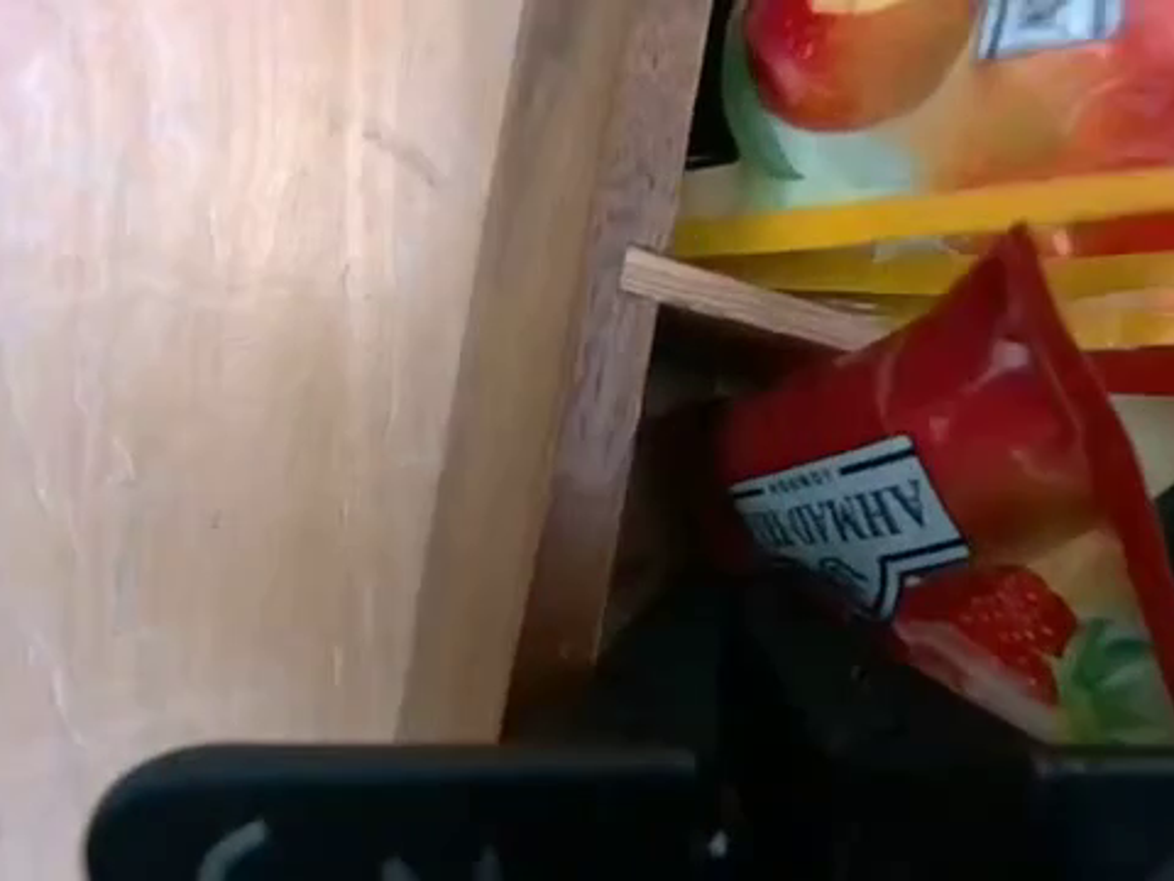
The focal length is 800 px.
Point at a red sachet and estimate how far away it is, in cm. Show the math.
Location: (930, 524)
Edge pixels: (854, 608), (1138, 470)
Span in pixels = √((1138 - 854)² + (608 - 470)²) = 316 px
Real span ≈ 3.0 cm
Distance from the camera = focal length · real span / span in pixels = 800 · 3.0 / 316 = 7.6 cm
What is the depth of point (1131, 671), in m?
0.069
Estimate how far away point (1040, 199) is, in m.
0.077
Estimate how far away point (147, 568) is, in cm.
9.8
